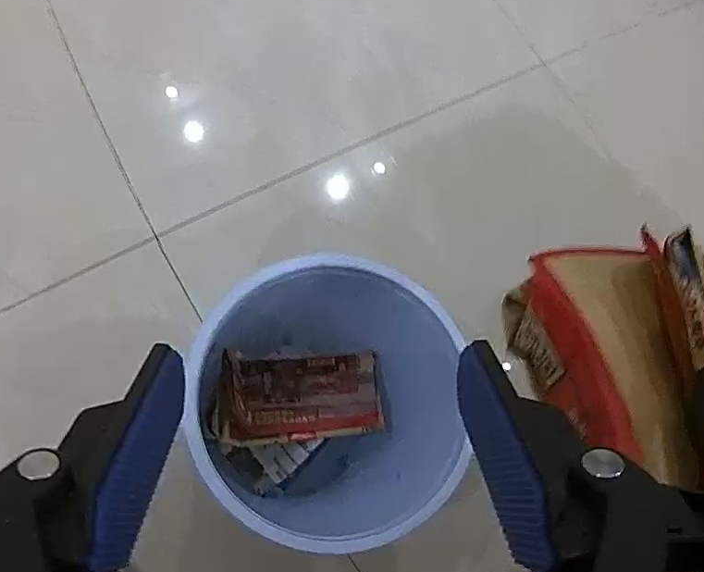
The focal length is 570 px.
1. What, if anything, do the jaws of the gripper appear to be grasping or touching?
Possibly the rim of the round container
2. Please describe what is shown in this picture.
Two dark gripper jaws with blue inner pads are positioned on either side of a round, light blue bin containing crumpled packaging, which stands on a shiny tiled floor with red and brown packaging to the right.
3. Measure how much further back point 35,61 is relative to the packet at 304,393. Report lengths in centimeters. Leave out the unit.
10.7
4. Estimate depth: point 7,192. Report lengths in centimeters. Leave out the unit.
62.3
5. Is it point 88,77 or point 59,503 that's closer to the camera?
point 59,503
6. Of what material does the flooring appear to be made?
Glossy tiles
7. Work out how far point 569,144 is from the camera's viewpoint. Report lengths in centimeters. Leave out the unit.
94.3
